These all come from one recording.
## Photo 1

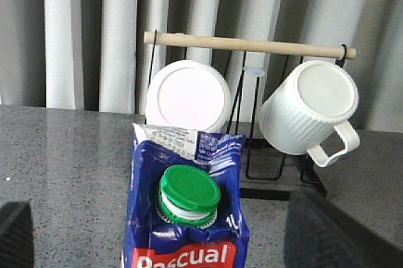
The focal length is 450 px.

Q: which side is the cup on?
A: right
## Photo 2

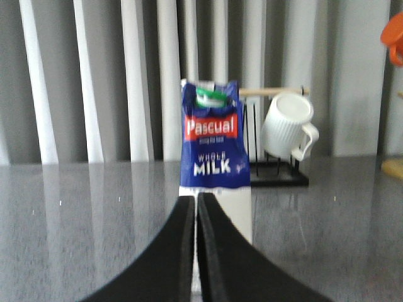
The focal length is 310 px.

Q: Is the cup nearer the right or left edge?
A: right
